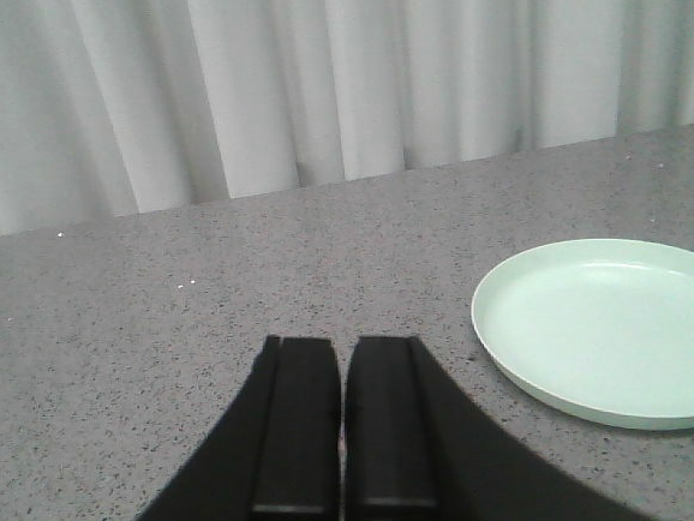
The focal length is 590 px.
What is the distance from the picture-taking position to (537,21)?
25.63 inches

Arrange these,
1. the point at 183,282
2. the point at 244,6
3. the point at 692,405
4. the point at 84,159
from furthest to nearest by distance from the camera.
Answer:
1. the point at 84,159
2. the point at 244,6
3. the point at 183,282
4. the point at 692,405

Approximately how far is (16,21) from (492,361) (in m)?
0.587

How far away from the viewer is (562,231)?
0.515m

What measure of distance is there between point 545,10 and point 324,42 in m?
0.244

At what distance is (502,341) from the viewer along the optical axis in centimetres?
39.5

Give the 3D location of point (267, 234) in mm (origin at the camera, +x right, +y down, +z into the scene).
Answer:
(-80, -26, 591)

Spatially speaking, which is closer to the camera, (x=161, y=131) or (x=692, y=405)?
(x=692, y=405)

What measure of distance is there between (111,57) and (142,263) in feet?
0.707

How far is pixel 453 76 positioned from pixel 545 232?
0.759 feet

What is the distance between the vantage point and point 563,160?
0.648 m

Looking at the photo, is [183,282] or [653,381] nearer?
[653,381]

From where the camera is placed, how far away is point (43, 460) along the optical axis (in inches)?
14.50

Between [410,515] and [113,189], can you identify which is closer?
[410,515]

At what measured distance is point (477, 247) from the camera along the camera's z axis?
0.510m

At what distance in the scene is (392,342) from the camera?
0.114 m

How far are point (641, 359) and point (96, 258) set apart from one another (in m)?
0.498

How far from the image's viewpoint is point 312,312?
0.462 m

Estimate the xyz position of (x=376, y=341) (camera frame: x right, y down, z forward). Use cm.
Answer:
(0.6, 1.6, 11.4)

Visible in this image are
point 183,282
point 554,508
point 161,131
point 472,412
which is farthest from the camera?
point 161,131

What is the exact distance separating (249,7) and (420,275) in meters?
0.335

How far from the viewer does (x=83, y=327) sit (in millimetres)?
493

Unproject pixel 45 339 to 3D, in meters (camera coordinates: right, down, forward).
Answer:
(-0.246, 0.064, 0.485)
